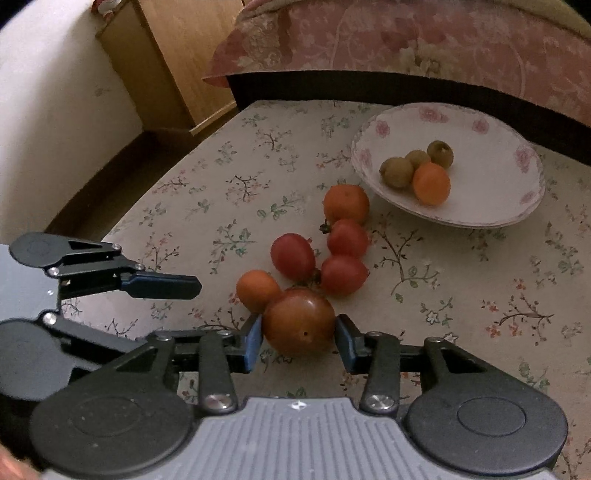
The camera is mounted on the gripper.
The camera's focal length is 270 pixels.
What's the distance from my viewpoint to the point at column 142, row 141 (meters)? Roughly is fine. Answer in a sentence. The point at column 142, row 141 has a depth from the camera of 0.98 meters.
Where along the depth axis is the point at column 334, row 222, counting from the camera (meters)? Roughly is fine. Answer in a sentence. The depth of the point at column 334, row 222 is 0.21 meters.
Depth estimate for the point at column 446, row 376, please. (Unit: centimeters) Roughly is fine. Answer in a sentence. Seen from the camera, the point at column 446, row 376 lies at a depth of 6 centimeters.
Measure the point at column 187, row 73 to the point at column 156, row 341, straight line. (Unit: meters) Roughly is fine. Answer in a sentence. The point at column 187, row 73 and the point at column 156, row 341 sit about 0.84 meters from each other.
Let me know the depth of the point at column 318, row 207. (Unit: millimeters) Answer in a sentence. Measured from the camera, the point at column 318, row 207 is 239 millimeters away.
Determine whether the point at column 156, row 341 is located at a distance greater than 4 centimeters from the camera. Yes
